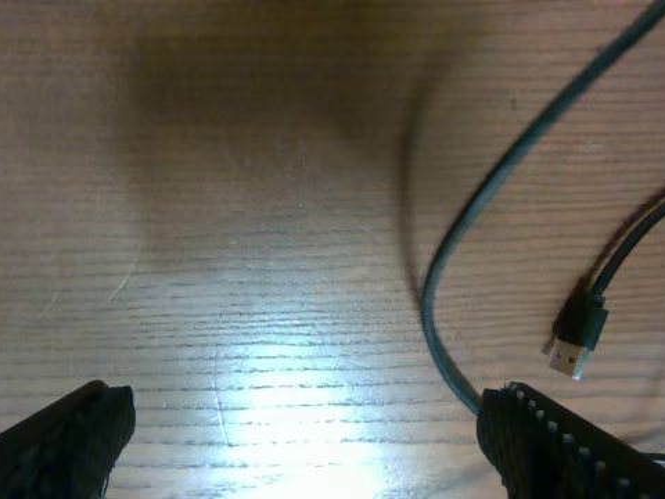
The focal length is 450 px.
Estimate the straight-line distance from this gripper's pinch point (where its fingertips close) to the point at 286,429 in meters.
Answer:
0.094

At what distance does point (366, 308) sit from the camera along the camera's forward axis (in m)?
0.177

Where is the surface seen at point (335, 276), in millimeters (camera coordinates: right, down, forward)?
(1, 10, 172)

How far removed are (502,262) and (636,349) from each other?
78 mm

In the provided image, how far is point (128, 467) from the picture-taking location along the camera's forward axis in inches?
6.76

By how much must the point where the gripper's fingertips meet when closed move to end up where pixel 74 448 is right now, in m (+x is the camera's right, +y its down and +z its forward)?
(-0.041, 0.002, -0.017)

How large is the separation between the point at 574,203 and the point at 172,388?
6.85 inches

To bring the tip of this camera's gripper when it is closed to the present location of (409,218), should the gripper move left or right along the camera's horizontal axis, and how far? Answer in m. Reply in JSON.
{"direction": "right", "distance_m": 0.035}

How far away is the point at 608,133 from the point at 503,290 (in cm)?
7.3

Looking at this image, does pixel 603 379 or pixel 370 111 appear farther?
pixel 603 379

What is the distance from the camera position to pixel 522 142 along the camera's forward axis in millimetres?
175

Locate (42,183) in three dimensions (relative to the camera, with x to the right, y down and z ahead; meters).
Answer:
(-0.099, -0.023, 0.148)

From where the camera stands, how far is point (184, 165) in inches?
6.11

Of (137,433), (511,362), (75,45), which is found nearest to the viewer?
(75,45)

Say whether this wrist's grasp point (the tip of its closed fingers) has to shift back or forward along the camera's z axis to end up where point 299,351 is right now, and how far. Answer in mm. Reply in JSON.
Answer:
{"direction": "forward", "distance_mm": 80}

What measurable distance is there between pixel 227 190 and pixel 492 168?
100 mm

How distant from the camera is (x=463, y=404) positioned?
19.2 centimetres

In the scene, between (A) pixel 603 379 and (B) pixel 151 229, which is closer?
(B) pixel 151 229

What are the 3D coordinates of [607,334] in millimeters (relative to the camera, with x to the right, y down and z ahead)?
(118, 37, 198)

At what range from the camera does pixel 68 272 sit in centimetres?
15.5

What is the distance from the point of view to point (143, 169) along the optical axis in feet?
0.502

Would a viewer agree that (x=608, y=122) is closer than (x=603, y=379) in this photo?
Yes

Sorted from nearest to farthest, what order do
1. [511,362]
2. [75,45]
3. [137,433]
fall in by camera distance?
[75,45], [137,433], [511,362]

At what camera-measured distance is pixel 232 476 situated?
0.180m

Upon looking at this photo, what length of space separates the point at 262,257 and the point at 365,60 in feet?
0.260

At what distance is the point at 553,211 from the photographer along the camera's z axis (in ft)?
0.600

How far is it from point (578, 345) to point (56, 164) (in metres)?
0.214
